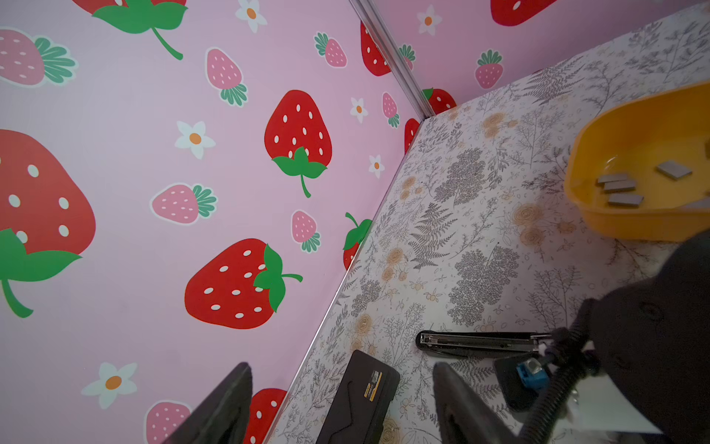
Euclidean the stapler seen at (476, 340)–the staples seen at (619, 187): 25.5 cm
the stapler seen at (476, 340) camera range: 30.8 cm
the staples seen at (619, 187) range from camera: 31.1 cm
the spot at pixel (504, 59) depth estimate: 61.7 cm
the flat black case seen at (357, 400) distance from lens: 37.4 cm
point-to-point distance the spot at pixel (504, 59)–the spot at pixel (341, 318): 70.9 cm
the spot at pixel (171, 402) distance from the flat black case seen at (357, 400): 32.6 cm
